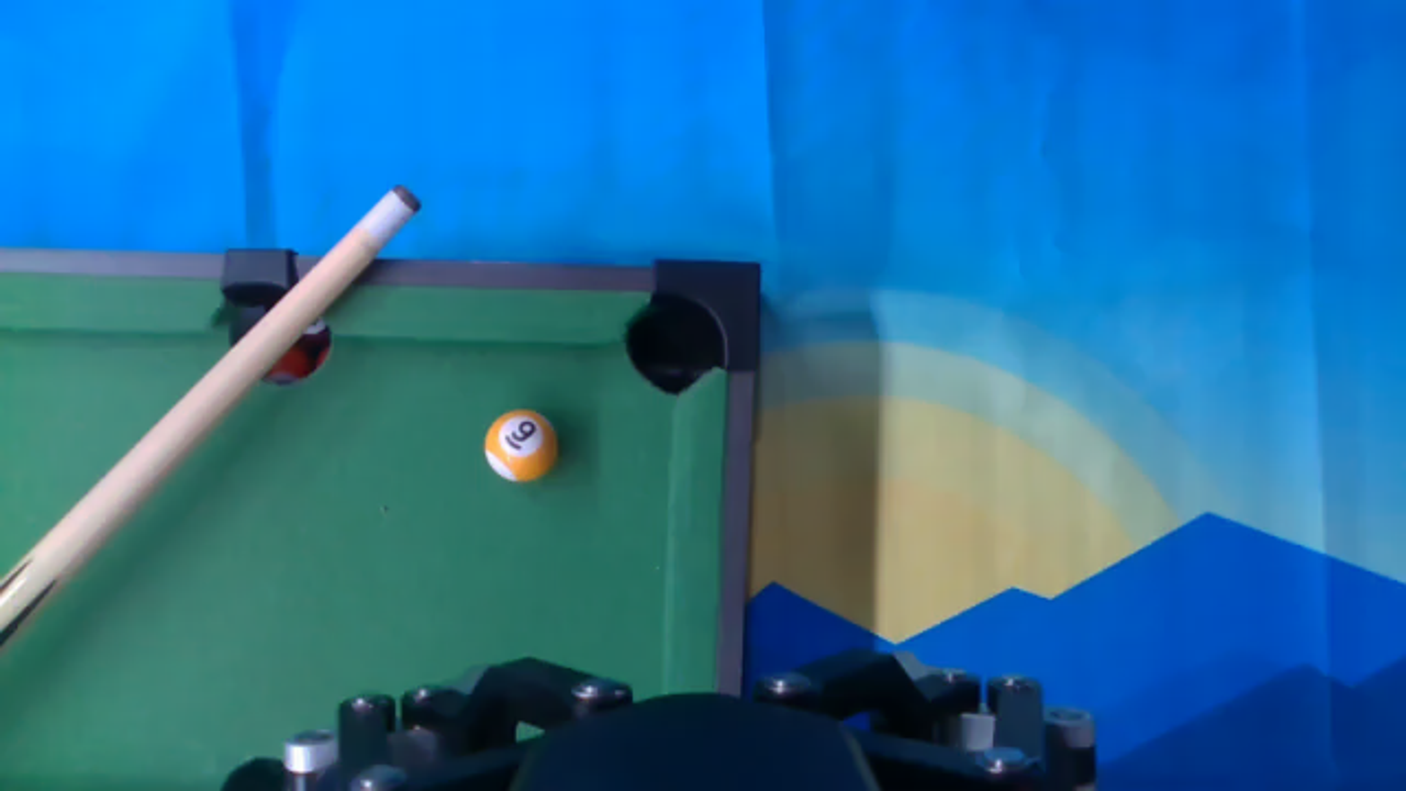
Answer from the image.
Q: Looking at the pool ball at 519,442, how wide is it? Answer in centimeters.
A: approx. 2.4 cm
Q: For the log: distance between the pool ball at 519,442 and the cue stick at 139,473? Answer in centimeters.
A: approx. 12.7 cm
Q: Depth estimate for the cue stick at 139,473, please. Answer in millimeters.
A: approx. 337 mm
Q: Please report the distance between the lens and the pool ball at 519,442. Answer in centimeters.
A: approx. 34.4 cm
